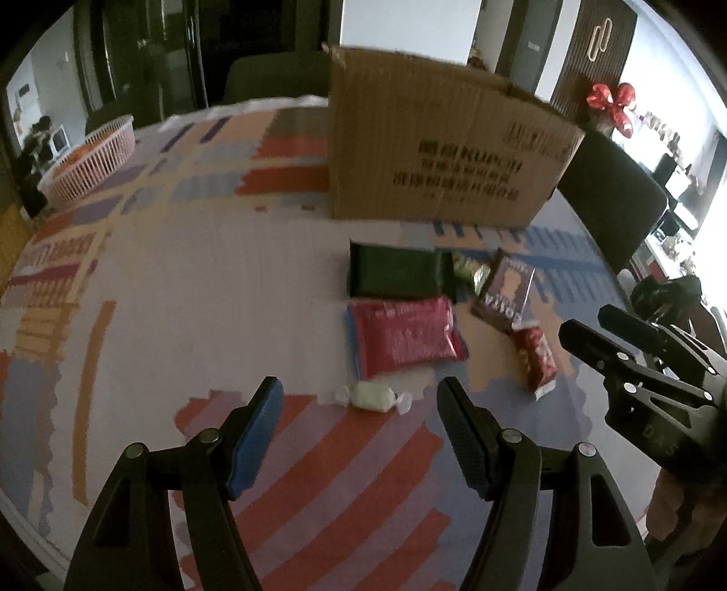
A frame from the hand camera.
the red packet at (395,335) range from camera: 186 millimetres.
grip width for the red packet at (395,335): 46 millimetres.
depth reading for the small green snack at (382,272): 215 millimetres.
